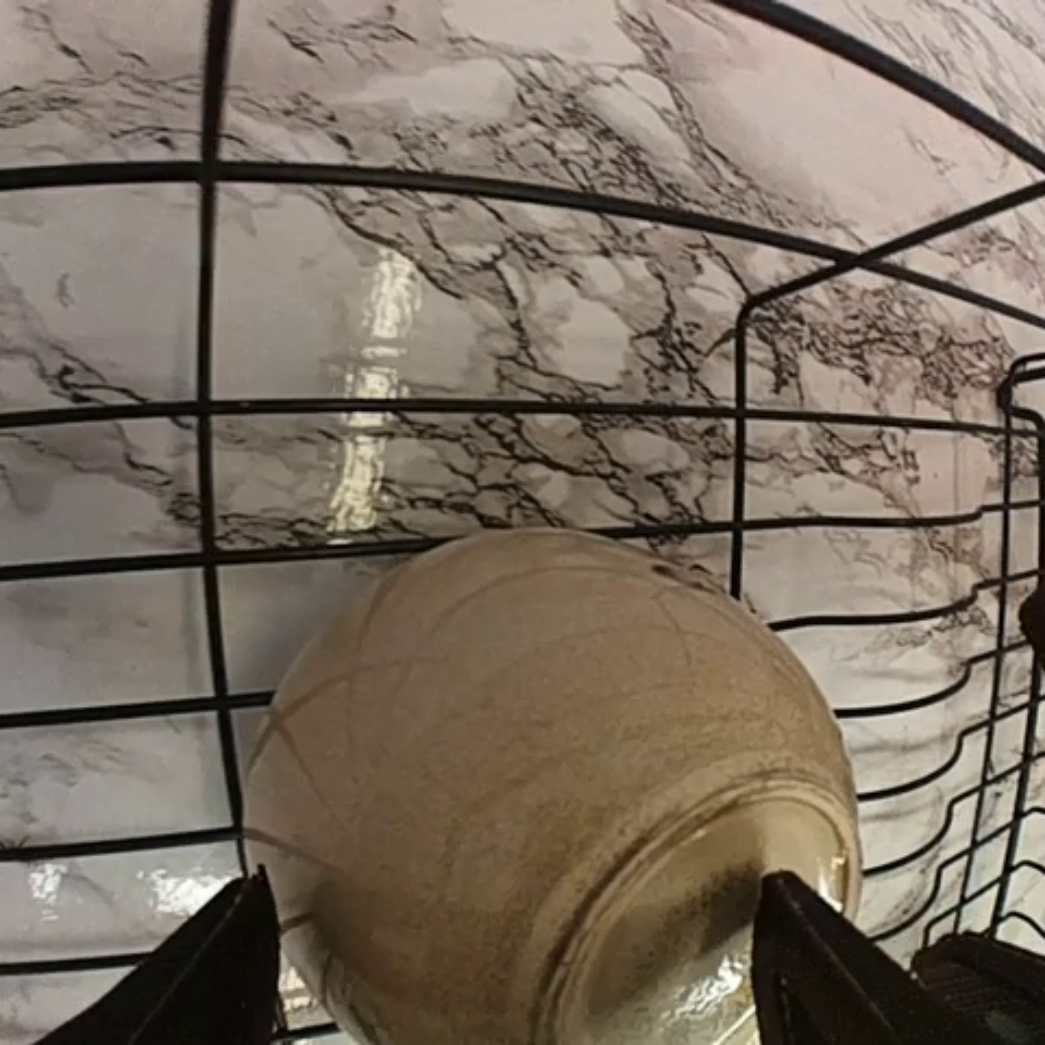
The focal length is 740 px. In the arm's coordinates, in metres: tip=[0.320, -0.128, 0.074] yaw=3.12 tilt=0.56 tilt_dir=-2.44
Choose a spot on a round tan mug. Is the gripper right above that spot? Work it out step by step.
Round tan mug: at (538, 767)
Going straight down, the gripper lands at: (512, 919)
Offset right in the picture ≈ 0.001 m
Offset up in the picture ≈ 0.025 m
Picture right, in the arm's axes = (cos(yaw), sin(yaw)) = (cos(3.12), sin(3.12)) = (-1.000, 0.022)
Picture up, in the arm's axes = (-sin(yaw), cos(yaw)) = (-0.022, -1.000)
Move = offset right × picture right + offset up × picture up = 0.001 × (-1.000, 0.022) + 0.025 × (-0.022, -1.000) = (-0.002, -0.025) m
Goal = tip + move = (0.320, -0.128) + (-0.002, -0.025) = (0.318, -0.153) m
Distance to move = √((-0.002)² + (-0.025)²) = 0.025 m
Lined up (within 0.02 m)? 0.025 ≥ 0.02, so no
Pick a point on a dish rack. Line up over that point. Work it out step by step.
Dish rack: at (1026, 734)
Going straight down, the gripper lands at: (512, 919)
Offset right in the picture ≈ 0.290 m
Offset up in the picture ≈ -0.056 m, after correcting for the viewing angle (in raw pixels, the point is above the landing spot)
Picture right, in the arm's axes = (cos(yaw), sin(yaw)) = (cos(3.12), sin(3.12)) = (-1.000, 0.022)
Picture up, in the arm's axes = (-sin(yaw), cos(yaw)) = (-0.022, -1.000)
Move = offset right × picture right + offset up × picture up = 0.290 × (-1.000, 0.022) + (-0.056) × (-0.022, -1.000) = (-0.289, 0.062) m
Goal = tip + move = (0.320, -0.128) + (-0.289, 0.062) = (0.031, -0.066) m
Distance to move = √((-0.289)² + 0.062²) = 0.296 m
Lined up before moving (within 0.02 m)? 0.296 ≥ 0.02, so no
